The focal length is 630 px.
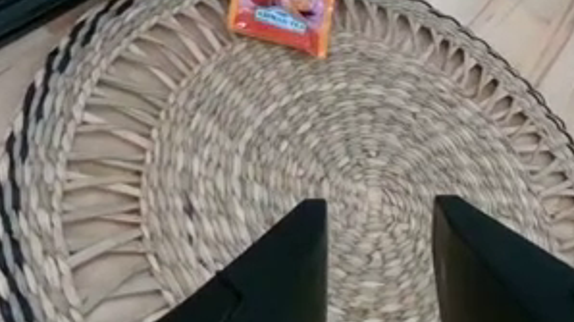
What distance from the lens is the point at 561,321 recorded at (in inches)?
2.49

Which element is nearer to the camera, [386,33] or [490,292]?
[490,292]

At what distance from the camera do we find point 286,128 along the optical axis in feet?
1.174

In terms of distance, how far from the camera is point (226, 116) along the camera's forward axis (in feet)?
1.140

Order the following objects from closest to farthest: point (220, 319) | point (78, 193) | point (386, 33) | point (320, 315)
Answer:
point (220, 319)
point (320, 315)
point (78, 193)
point (386, 33)

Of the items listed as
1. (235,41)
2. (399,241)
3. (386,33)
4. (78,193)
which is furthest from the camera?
(386,33)

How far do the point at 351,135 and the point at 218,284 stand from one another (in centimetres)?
30.2

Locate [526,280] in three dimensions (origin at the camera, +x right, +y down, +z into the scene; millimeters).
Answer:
(28, 14, 73)

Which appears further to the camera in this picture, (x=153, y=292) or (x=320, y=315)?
(x=153, y=292)

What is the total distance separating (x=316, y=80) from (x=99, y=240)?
16.4 cm

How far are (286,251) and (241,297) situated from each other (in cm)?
1.4

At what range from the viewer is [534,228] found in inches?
15.20

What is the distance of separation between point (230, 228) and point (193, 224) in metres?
0.018

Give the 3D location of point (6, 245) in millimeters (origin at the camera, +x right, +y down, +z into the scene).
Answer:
(-119, 36, 277)

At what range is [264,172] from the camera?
13.33 inches

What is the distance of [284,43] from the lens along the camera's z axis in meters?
0.385

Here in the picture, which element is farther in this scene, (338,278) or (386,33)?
(386,33)

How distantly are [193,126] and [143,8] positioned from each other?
0.083 m

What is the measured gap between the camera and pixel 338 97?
384 mm

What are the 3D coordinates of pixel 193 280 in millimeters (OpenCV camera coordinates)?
(-43, 55, 297)

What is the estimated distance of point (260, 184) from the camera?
334 mm

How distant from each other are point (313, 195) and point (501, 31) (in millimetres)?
244

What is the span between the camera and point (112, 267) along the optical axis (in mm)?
287
